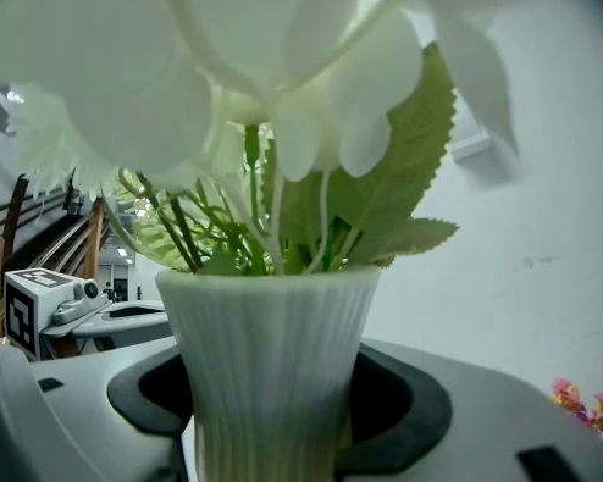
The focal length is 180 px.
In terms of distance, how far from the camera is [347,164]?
0.068 metres

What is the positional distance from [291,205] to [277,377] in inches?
2.73

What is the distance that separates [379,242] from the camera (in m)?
0.081

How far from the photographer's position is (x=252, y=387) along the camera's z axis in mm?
62

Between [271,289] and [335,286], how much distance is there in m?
0.023

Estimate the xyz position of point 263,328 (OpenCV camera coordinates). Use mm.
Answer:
(-13, 30, 58)

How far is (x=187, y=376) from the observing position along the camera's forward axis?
0.069 meters

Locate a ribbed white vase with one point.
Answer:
[269, 343]

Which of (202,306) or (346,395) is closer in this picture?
(202,306)

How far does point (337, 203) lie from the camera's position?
0.245 ft

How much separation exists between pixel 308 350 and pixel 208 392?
5.3cm

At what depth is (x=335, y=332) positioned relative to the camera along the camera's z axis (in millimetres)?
67

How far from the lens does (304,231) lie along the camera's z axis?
0.075 meters

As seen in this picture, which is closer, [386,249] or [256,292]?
[256,292]

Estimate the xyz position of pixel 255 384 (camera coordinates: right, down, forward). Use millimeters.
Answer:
(-18, 59, 61)

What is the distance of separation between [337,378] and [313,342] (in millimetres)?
30

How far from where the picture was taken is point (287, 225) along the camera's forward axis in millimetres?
74
